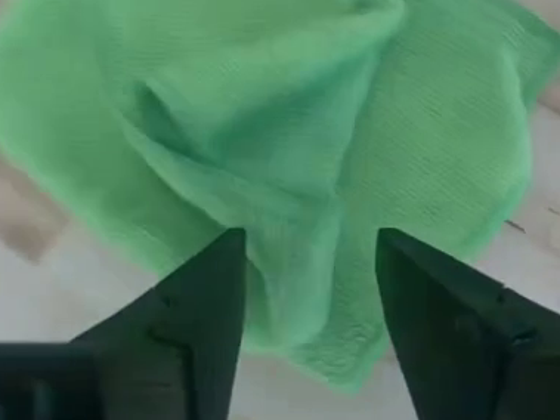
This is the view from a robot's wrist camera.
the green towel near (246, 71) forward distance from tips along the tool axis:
2.6 in
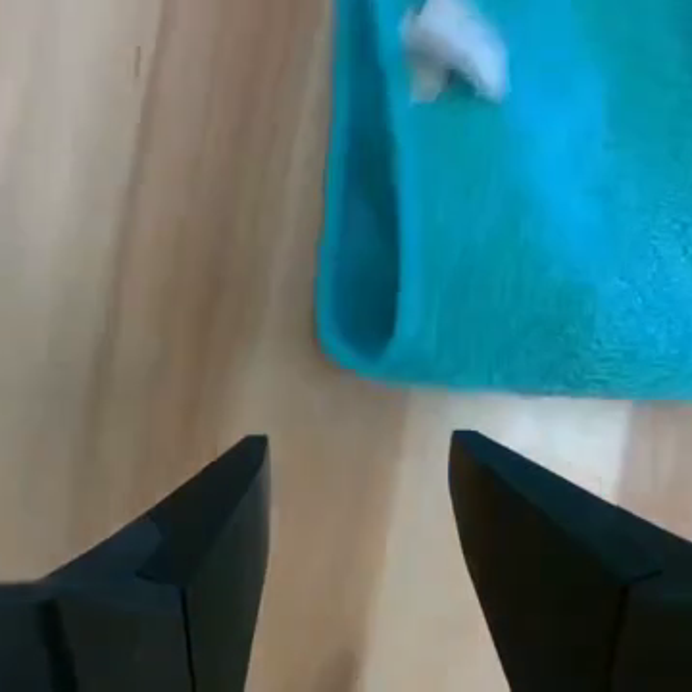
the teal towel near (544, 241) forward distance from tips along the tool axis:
1.9 in
